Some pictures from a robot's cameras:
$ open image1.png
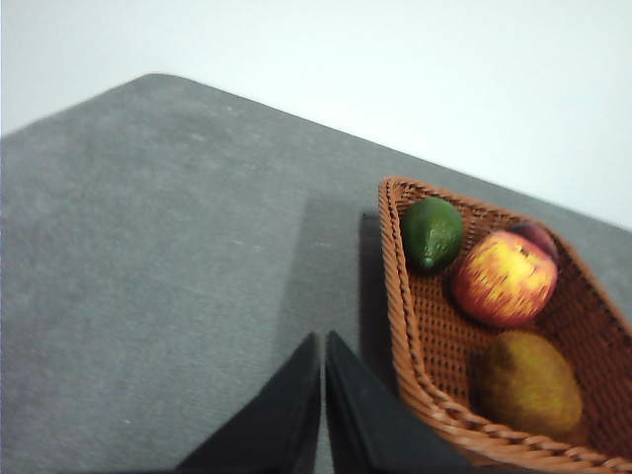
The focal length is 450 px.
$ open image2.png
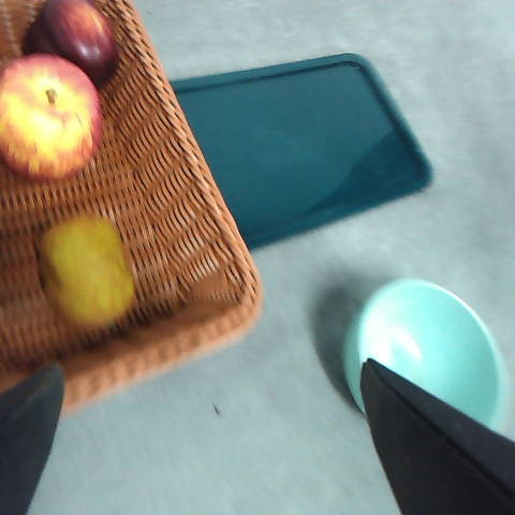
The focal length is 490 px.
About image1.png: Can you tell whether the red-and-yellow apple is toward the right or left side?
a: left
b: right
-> b
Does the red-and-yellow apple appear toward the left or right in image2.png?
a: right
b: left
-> b
